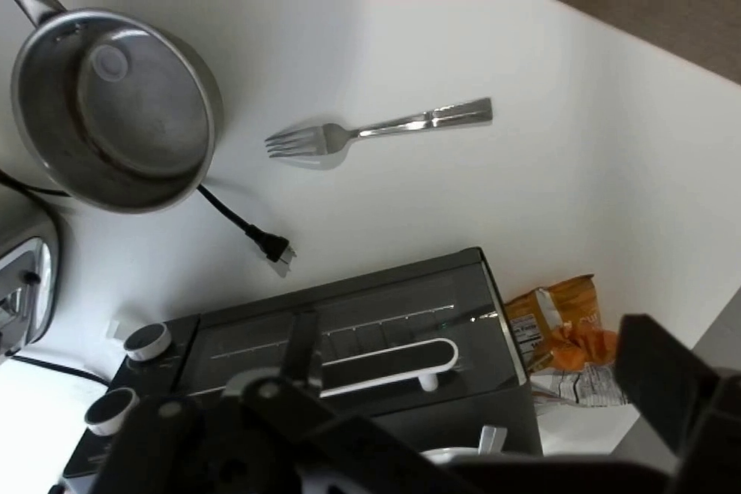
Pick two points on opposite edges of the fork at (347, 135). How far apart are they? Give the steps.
Real size: about 20.7 cm
Endpoints: (267, 148), (492, 112)
Apparent size = sqrt((492 - 267)^2 + (148 - 112)^2) = 228 px
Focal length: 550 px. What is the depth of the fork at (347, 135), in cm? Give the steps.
Depth = focal length * real size / apparent size = 550 * 20.7 / 228 = 49.9 cm
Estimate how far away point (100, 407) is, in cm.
44.5
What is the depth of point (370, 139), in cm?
50.4
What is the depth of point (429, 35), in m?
0.47
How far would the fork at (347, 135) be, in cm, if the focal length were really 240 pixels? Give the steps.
Depth = focal length * real size / apparent size = 240 * 20.7 / 228 = 21.8 cm
